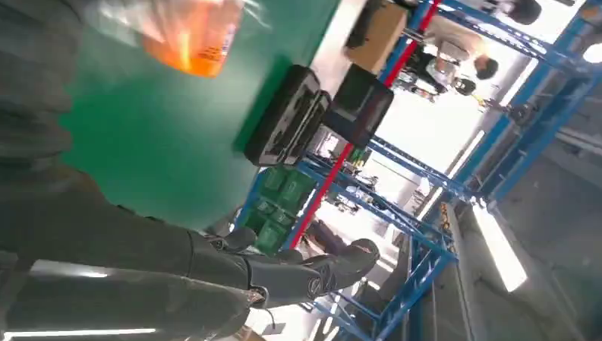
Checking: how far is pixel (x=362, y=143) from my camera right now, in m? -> 1.81 m
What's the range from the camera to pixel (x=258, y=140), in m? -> 0.76 m
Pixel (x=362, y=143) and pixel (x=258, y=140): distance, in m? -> 1.15 m
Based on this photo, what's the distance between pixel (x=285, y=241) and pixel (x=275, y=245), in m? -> 0.09 m
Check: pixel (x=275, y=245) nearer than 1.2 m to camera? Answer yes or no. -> no
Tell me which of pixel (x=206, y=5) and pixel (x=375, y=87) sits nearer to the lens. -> pixel (x=206, y=5)
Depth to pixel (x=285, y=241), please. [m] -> 2.72 m
